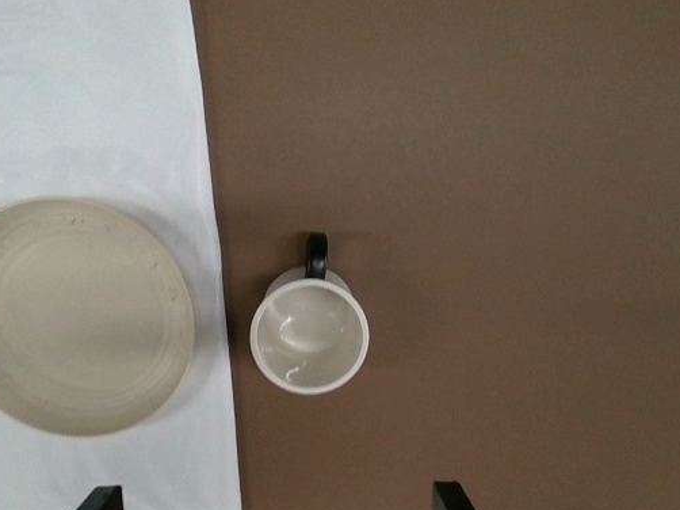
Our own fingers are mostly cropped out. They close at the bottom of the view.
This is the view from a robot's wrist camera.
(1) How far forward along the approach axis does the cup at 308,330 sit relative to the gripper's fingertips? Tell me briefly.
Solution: 34.4 cm forward.
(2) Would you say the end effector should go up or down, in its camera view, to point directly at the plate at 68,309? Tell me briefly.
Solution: That's a move up.
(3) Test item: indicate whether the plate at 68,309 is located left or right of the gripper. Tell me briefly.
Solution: For the plate at 68,309, it's left.
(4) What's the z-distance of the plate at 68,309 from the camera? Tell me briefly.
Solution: Estimated at 49.2 cm.
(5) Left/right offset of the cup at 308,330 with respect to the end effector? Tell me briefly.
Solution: It's 0.9 cm to the right.
